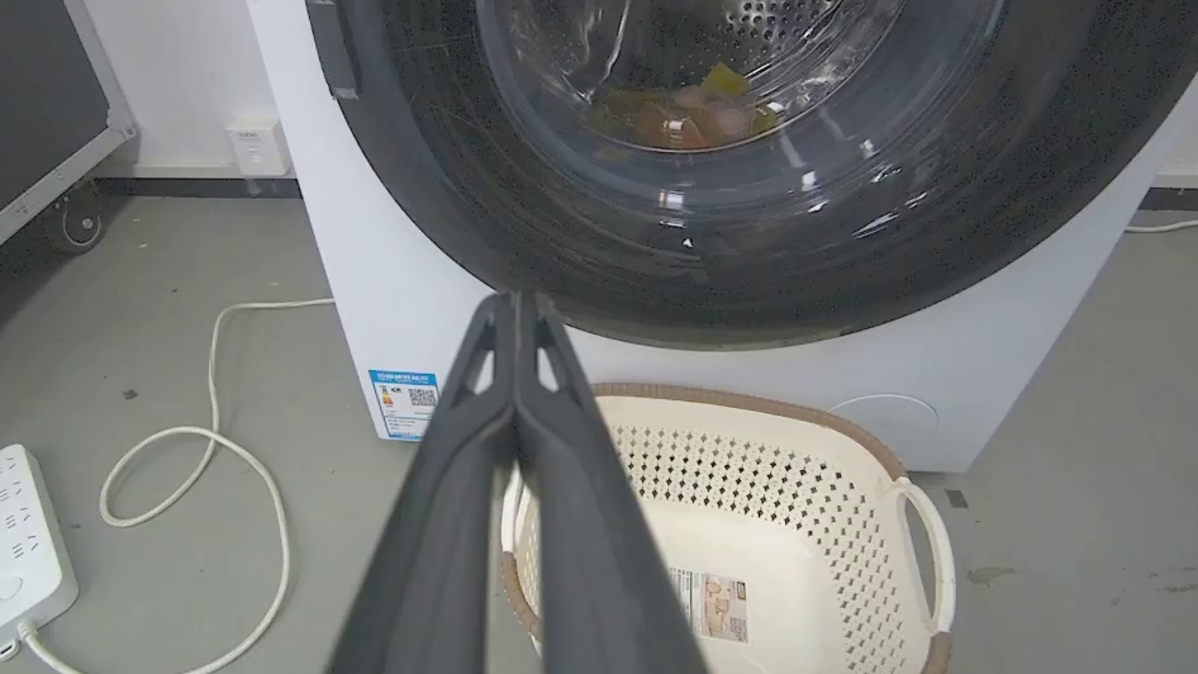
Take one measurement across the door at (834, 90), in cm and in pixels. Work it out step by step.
Physical size ≈ 48.3 cm
Endpoints: (331, 90), (1184, 90)
Size in pixels = 1184 - 331 = 853 px
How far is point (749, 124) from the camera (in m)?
0.441
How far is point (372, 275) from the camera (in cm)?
53.1
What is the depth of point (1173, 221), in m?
0.931
